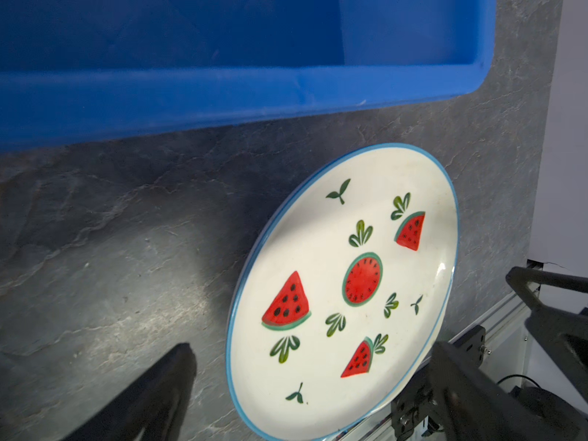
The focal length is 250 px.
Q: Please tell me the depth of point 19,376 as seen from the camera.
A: Approximately 139 mm.
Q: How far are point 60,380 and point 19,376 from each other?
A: Around 17 mm.
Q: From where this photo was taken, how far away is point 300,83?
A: Maybe 74 mm.
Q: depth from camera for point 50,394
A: The depth is 147 mm.
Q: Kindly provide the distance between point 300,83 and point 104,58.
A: It comes to 111 mm.
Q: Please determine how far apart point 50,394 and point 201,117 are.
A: Estimated: 180 mm.
